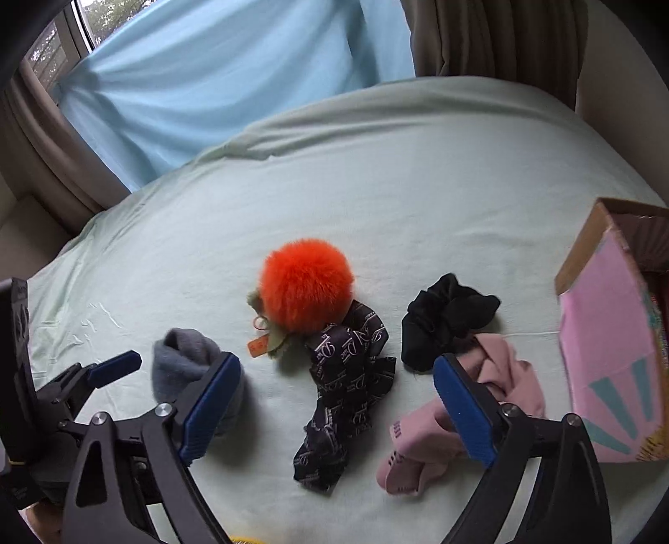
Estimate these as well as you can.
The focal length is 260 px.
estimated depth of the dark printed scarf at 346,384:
0.134 meters.
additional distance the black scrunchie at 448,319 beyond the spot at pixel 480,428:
0.091 meters.
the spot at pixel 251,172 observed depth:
0.373 meters.
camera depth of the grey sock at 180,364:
0.135 meters.
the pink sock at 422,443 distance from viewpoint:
0.101 meters.
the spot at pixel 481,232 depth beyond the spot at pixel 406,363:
0.040 meters.
